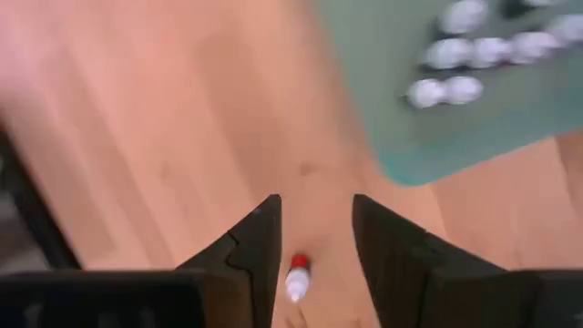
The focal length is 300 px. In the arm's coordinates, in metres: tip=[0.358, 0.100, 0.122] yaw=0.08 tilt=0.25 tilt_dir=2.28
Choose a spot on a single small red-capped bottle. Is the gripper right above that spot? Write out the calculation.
Single small red-capped bottle: pixel (298, 275)
Where the gripper would land: (329, 163)
Offset right in the picture ≈ -0.021 m
Offset up in the picture ≈ -0.085 m
Picture right, in the arm's axes = (cos(yaw), sin(yaw)) = (cos(0.08), sin(0.08)) = (0.997, 0.080)
Picture up, in the arm's axes = (-sin(yaw), cos(yaw)) = (-0.080, 0.997)
Move = offset right × picture right + offset up × picture up = -0.021 × (0.997, 0.080) + (-0.085) × (-0.080, 0.997) = (-0.014, -0.086) m
Goal = tip + move = (0.358, 0.100) + (-0.014, -0.086) = (0.344, 0.014) m
Distance to move = √((-0.014)² + (-0.086)²) = 0.087 m
Lined up (within 0.02 m)? 0.087 ≥ 0.02, so no
